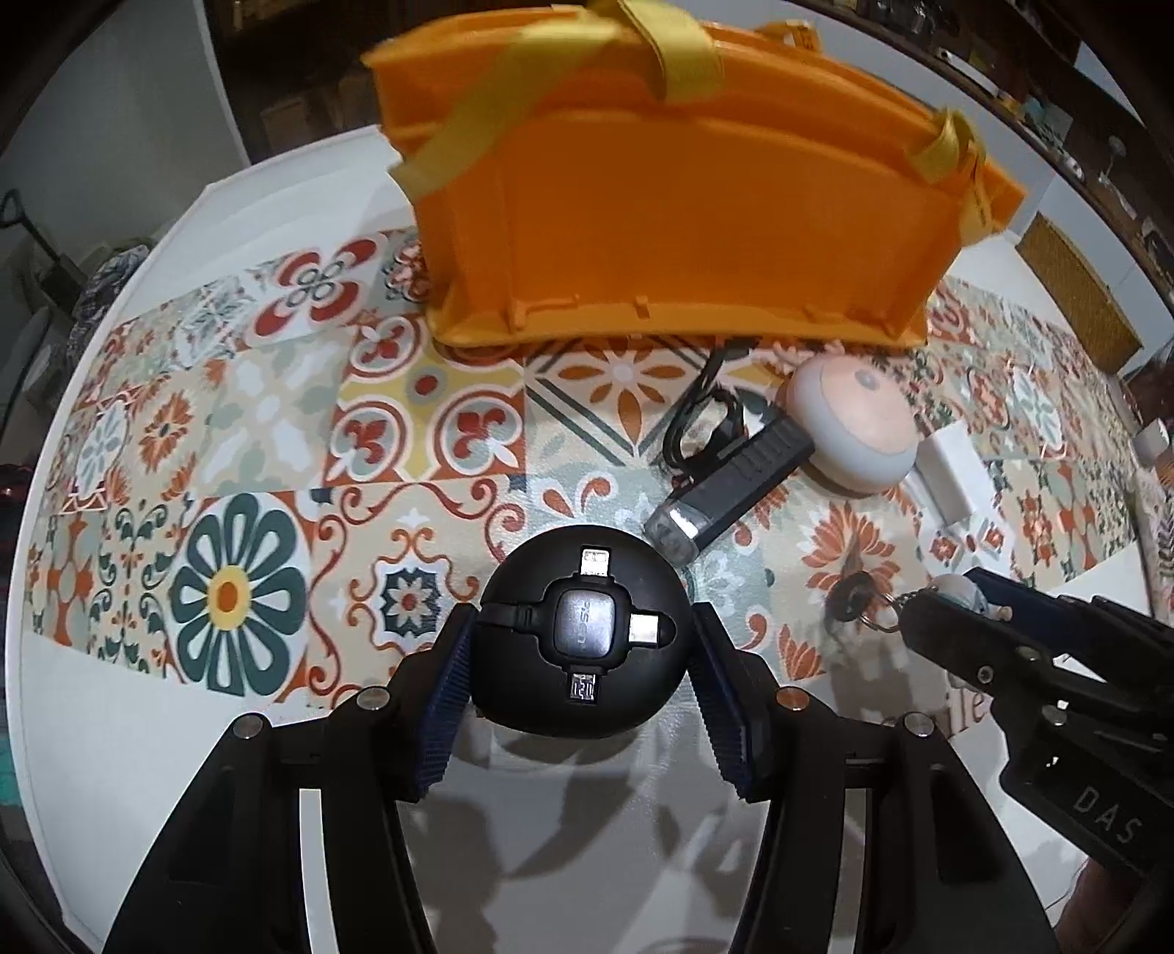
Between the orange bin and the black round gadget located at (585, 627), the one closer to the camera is the black round gadget.
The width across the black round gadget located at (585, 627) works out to 0.052 m.
